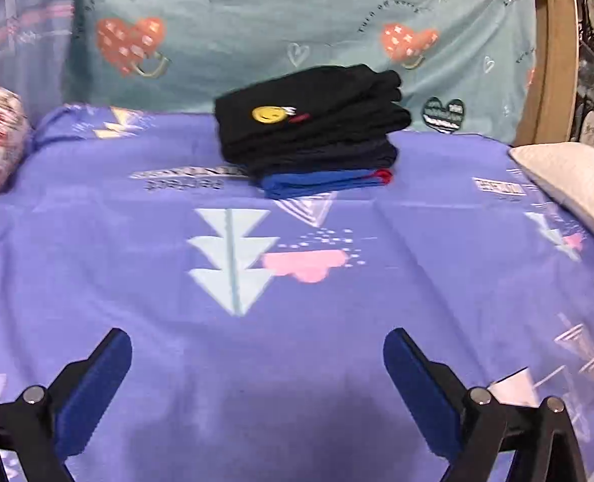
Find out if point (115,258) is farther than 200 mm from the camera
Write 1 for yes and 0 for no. 1
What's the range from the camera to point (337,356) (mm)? Roughly 232 mm from the viewpoint.
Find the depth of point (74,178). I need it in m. Close to 0.369 m.
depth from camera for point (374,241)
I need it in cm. That's 36.1 cm.
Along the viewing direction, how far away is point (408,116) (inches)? That's 15.8 in.
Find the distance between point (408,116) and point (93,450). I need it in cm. Close to 50.7 cm.
